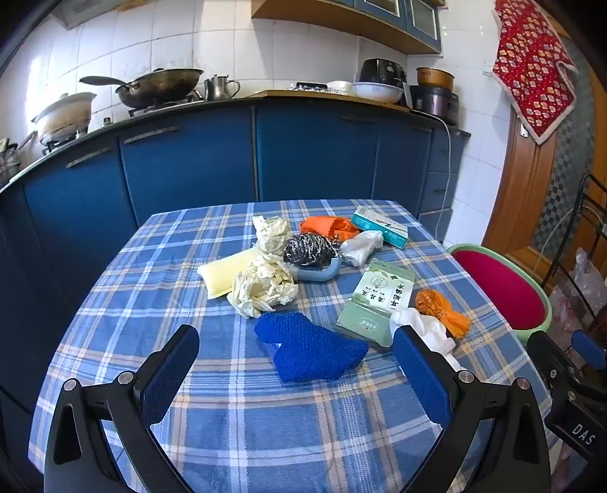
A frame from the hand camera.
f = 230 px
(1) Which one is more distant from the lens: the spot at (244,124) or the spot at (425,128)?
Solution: spot at (425,128)
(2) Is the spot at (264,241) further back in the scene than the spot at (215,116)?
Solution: No
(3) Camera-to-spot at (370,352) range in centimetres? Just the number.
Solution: 19.2
